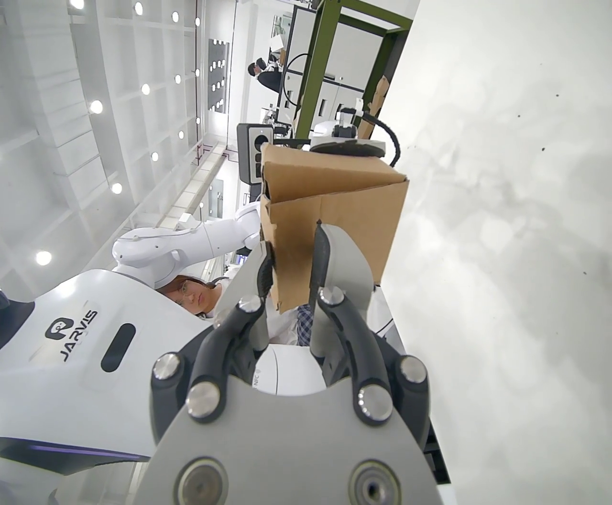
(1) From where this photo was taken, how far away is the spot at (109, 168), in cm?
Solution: 388.9 cm
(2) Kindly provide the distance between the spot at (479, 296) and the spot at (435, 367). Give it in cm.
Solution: 12.7 cm
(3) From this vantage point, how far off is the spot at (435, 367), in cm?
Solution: 31.1 cm
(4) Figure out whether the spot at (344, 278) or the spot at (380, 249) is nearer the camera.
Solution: The spot at (344, 278)
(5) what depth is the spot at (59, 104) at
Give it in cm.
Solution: 280.3 cm
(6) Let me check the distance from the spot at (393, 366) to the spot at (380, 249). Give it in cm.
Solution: 9.9 cm
